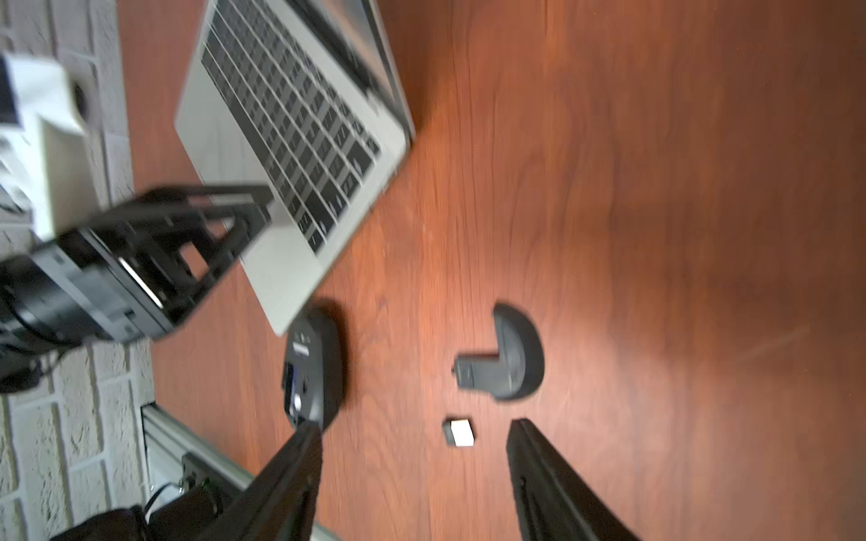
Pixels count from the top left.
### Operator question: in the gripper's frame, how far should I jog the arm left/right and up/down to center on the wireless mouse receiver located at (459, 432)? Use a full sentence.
To line the gripper up with the wireless mouse receiver located at (459, 432) in its own frame, it should move 24 millimeters right and 92 millimeters down.

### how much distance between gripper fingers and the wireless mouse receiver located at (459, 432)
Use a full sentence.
The wireless mouse receiver located at (459, 432) is located 119 millimeters from the end effector's fingertips.

